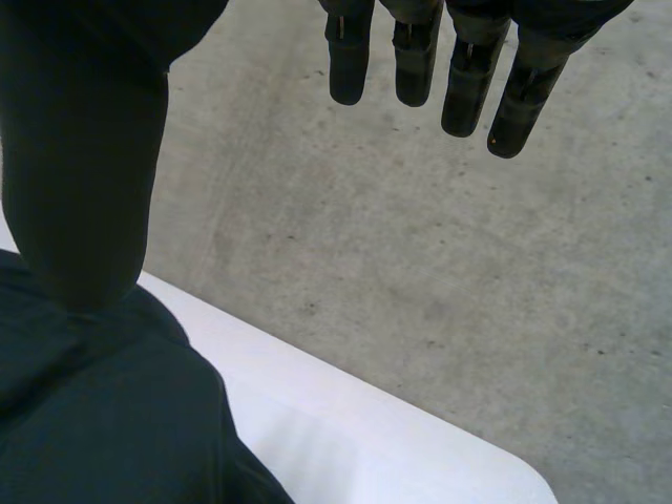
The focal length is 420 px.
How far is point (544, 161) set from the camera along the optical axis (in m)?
0.605

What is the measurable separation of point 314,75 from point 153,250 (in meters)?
0.407

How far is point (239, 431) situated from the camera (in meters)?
0.464

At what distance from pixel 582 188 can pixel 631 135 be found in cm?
9.5

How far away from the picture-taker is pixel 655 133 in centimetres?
57.5

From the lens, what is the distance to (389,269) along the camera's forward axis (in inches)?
26.10

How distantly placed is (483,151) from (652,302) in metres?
0.332

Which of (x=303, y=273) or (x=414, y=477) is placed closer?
(x=414, y=477)

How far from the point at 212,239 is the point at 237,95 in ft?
0.799

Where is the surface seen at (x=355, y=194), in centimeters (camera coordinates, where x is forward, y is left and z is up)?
(65.9, -3.7, 8.5)

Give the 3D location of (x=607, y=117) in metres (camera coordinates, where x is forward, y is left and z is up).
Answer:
(0.583, -0.392, 0.187)

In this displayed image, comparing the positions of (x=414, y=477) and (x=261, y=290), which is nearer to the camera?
(x=414, y=477)

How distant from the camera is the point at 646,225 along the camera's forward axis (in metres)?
0.591

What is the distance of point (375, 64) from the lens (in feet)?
2.068

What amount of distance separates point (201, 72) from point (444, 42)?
1.277ft

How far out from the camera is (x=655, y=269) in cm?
59.5

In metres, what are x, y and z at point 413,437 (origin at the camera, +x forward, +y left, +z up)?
(0.588, -0.115, -0.270)

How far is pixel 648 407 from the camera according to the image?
620mm

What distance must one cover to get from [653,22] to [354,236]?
50.7 centimetres

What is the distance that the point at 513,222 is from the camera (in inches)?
24.50
